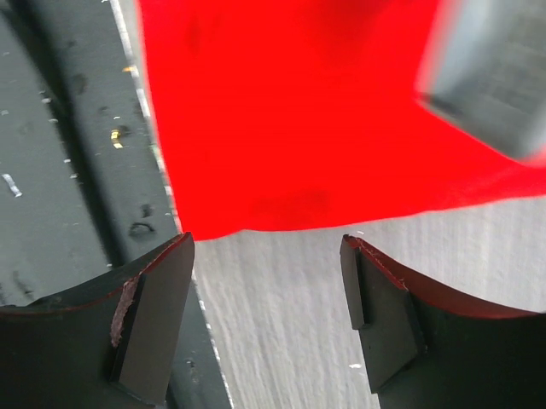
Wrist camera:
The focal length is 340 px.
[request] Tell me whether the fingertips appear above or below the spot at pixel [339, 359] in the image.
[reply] above
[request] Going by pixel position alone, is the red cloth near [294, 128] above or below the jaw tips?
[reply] above
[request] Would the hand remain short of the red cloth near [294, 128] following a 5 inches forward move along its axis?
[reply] no
